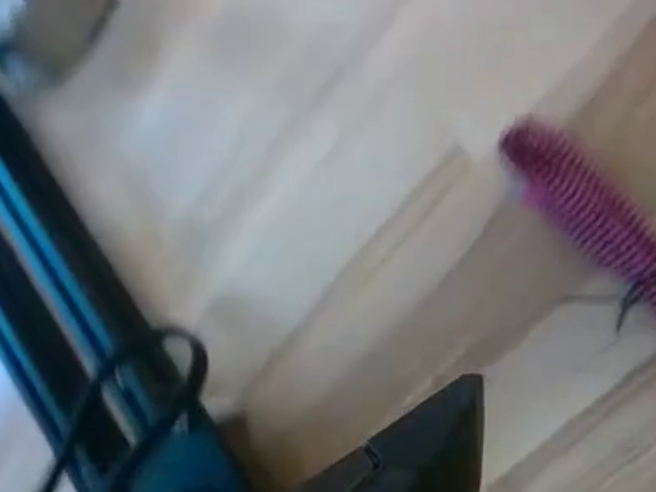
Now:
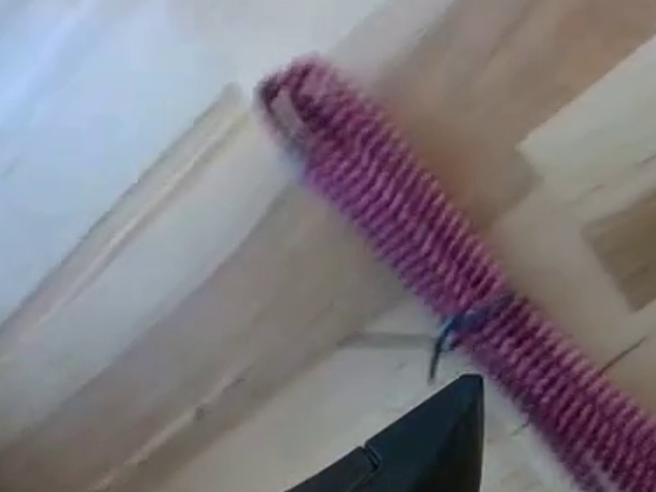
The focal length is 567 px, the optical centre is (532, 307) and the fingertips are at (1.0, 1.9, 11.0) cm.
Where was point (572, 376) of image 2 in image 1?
out of view
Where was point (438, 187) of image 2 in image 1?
[617, 192]
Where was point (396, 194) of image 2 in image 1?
[590, 201]
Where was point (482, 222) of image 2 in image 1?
[647, 215]
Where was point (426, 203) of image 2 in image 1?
[611, 203]
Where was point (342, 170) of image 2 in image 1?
[554, 186]
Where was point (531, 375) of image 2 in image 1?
out of view
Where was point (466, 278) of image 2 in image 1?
[643, 252]
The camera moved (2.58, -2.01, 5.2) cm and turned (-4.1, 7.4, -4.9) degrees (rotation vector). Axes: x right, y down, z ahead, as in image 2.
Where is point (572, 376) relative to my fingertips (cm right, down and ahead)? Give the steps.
Same point in image 1: out of view, so can't triangulate
Estimated depth ≈ 11.8 cm
Right of the camera = (x - centre x) * depth / focal length = (572 - 532) * 11.8 / 567 = 0.8 cm
Down from the camera = (y - centre y) * depth / focal length = (376 - 307) * 11.8 / 567 = 1.4 cm
From the fingertips = (right, down, depth) - fingertips = (0.8, 1.4, 11.8) - (1.0, 1.9, 11.0) = (-0.2, -0.5, 0.8) cm
Would closing now pinch that exact spot? maybe
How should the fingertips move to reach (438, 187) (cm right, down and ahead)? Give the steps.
Same point in image 1: (617, 192)
Lens distortion: small
With the camera's turn undone = (617, 192) rotated by (4.1, -7.4, 4.9) degrees = (555, 155)
Disparity in x = 555 - 438 = 117 px
Pixels from centre = 555 - 532 = 23 px
Depth = (focal length * move right - pixels from centre * move ahead) / disparity = (567 * 2.58 - 23 * 5.2) / 117 = (1462.86 - 119.6) / 117 = 1343.26 / 117 = 11.5 cm
Right of the camera = (x - centre x) * depth / focal length = (438 - 532) * 11.5 / 567 = -1.9 cm
Down from the camera = (y - centre y) * depth / focal length = (187 - 307) * 11.5 / 567 = -2.4 cm
From the fingertips = (right, down, depth) - fingertips = (-1.9, -2.4, 11.5) - (1.0, 1.9, 11.0) = (-2.9, -4.3, 0.5) cm
Would closing now pinch that exact spot? no
